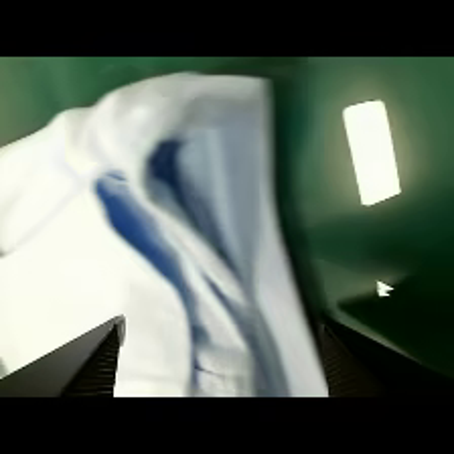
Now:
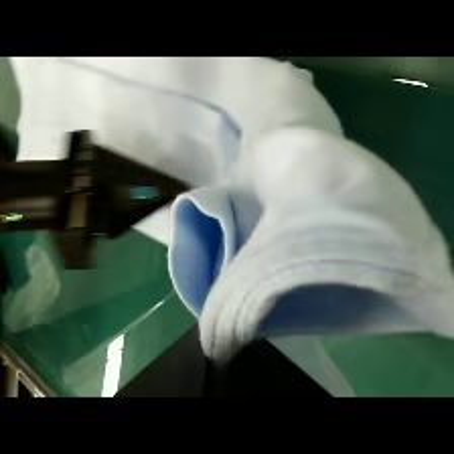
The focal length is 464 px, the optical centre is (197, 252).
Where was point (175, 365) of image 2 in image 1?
on the gripper
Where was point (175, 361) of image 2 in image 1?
on the gripper
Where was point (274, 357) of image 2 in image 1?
on the gripper
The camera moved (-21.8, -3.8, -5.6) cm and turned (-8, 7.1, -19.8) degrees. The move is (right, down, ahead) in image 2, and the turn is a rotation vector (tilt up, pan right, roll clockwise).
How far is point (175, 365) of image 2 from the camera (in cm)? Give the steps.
Same point in image 1: it moves with the camera, so can't triangulate
Estimated depth ~ 14.3 cm
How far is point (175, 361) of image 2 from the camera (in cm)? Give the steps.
Same point in image 1: it moves with the camera, so can't triangulate
Estimated depth ~ 14.6 cm
